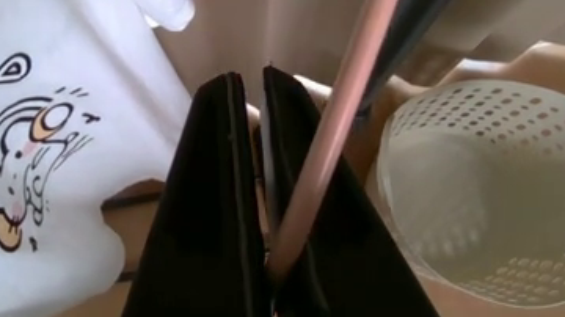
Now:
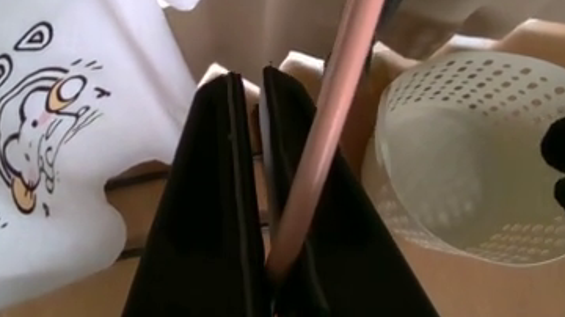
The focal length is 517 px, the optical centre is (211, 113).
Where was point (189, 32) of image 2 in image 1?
[182, 52]
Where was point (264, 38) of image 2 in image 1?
[265, 59]
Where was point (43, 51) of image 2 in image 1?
[21, 81]
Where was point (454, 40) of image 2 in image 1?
[462, 64]
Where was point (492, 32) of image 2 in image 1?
[501, 55]
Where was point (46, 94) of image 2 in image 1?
[29, 124]
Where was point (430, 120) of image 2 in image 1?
[436, 145]
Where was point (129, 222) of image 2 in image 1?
[127, 243]
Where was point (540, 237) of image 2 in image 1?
[549, 275]
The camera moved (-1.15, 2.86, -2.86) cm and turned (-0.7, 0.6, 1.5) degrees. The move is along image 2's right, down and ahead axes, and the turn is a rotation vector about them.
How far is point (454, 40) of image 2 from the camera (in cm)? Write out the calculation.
In image 1: (462, 64)
Lens distortion: small
Without the rotation = (462, 64) rotated by (0.7, -0.6, -1.5) degrees = (454, 51)
Disparity in y = 51 - 40 = 11 px
Pixels from centre = 51 - 113 = -62 px
Depth = (focal length * move down - pixels from centre * move ahead) / disparity = (517 * 2.86 - (-62) * (-2.86)) / 11 = (1478.62 - 177.32) / 11 = 1301.3 / 11 = 118.3 cm
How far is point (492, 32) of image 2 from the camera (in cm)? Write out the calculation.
In image 1: (501, 55)
Lens distortion: small
Without the rotation = (501, 55) rotated by (0.7, -0.6, -1.5) degrees = (493, 41)
Disparity in y = 41 - 32 = 9 px, too small to triangulate
Depth: about 122.4 cm
